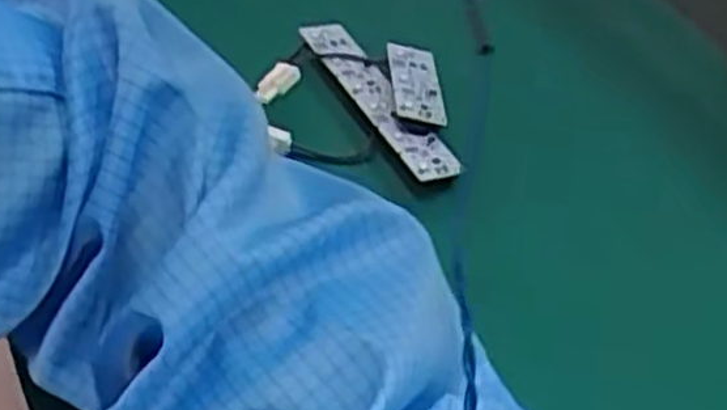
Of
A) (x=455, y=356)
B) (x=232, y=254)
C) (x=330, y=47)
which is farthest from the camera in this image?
(x=330, y=47)

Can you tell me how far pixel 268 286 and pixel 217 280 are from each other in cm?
2.8

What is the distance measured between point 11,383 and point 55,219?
1088 millimetres

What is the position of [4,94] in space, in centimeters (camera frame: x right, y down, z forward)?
(-10.6, -3.2, 29.7)

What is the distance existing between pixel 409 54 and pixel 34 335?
0.798 feet

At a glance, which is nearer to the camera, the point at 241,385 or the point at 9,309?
the point at 241,385

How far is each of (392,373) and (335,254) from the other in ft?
0.173

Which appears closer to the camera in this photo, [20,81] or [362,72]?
[20,81]

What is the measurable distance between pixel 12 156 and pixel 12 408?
3.692 ft

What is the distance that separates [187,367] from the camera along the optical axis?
291 mm

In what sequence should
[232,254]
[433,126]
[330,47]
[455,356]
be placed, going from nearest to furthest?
[232,254] < [455,356] < [433,126] < [330,47]

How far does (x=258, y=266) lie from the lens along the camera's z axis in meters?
0.289

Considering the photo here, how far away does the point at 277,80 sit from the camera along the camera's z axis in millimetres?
487

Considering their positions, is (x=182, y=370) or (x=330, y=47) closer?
(x=182, y=370)

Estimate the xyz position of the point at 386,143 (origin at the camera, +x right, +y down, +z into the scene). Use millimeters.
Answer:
(11, -29, 468)

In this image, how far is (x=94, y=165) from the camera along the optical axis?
304 mm

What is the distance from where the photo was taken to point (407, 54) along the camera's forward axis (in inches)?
19.77

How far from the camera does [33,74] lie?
0.308m

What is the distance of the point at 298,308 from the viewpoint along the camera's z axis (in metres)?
0.311

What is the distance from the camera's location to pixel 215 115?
32.3cm

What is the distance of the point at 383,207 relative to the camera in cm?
32.8

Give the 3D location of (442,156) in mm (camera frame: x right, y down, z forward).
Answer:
(36, -22, 449)
